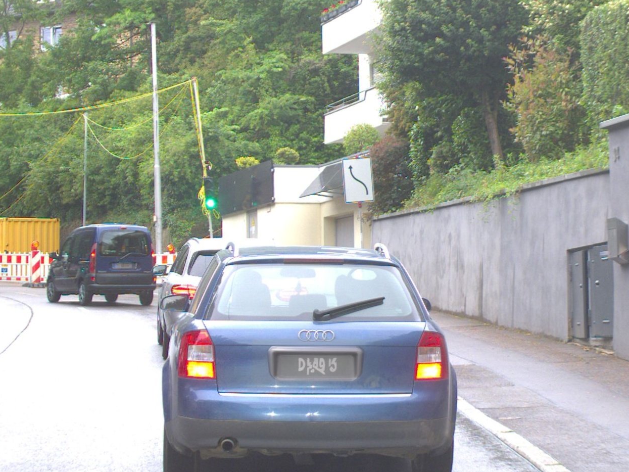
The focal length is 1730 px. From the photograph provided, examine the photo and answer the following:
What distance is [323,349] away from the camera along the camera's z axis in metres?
9.43

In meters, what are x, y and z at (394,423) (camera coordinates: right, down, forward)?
(0.44, 1.02, 9.42)

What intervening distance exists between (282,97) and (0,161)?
15.3m

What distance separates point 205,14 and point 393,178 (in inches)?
1158

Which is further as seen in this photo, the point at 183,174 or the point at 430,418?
the point at 183,174

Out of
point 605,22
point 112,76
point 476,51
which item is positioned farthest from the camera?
point 112,76

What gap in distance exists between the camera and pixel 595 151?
22.2 meters

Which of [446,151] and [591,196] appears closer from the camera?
[591,196]

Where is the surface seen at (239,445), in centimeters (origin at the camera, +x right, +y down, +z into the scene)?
(-42, 115, 955)

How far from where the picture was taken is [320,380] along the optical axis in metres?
9.46

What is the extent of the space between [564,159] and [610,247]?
6.45m

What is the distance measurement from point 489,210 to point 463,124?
6.41 meters

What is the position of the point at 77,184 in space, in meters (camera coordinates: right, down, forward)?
(-8.80, -1.88, 64.66)

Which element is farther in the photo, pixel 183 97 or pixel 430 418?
pixel 183 97

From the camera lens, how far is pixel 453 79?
3151 centimetres

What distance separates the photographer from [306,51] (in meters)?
60.7

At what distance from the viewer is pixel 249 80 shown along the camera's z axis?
6180 centimetres

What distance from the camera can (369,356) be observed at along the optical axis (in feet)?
31.1

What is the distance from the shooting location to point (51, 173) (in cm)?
6517

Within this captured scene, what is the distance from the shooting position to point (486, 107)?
105 ft

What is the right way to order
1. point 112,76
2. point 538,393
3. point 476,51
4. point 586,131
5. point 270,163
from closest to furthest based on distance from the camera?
point 538,393 → point 586,131 → point 476,51 → point 270,163 → point 112,76

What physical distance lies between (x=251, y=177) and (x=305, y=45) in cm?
1201

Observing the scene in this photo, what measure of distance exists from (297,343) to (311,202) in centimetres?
3684
